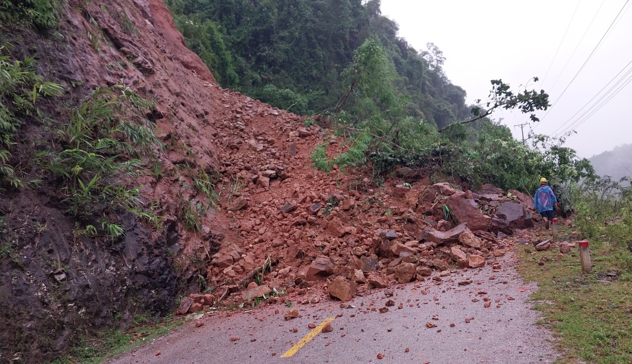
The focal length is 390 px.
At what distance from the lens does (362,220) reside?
7395 millimetres

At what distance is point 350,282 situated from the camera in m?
5.21

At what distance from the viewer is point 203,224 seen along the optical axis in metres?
7.05

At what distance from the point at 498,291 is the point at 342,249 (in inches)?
105

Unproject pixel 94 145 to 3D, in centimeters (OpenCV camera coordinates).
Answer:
(-315, -52, 554)

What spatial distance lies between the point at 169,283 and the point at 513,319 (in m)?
4.40

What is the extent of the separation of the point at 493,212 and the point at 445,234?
1.92m

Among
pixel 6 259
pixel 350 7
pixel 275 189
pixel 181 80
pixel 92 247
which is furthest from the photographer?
pixel 350 7

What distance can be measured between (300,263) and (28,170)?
13.0 ft

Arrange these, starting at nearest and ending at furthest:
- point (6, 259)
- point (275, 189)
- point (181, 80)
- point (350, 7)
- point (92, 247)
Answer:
1. point (6, 259)
2. point (92, 247)
3. point (275, 189)
4. point (181, 80)
5. point (350, 7)

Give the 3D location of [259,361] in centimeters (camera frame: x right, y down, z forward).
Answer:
(-53, 168, 364)

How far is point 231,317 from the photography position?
5.11m

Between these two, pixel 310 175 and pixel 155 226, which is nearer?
pixel 155 226

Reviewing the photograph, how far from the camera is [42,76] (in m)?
5.58

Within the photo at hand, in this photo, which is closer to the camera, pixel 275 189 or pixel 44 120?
pixel 44 120

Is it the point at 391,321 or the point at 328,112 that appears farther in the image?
the point at 328,112

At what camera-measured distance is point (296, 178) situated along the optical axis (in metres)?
8.78

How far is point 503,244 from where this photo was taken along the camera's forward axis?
6.72m

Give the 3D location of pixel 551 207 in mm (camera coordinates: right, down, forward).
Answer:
(4789, 513, 7895)

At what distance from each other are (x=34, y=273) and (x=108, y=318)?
0.97m

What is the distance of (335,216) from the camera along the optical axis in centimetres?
735

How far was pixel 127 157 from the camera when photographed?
6.07 meters

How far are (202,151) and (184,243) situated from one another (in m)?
3.01
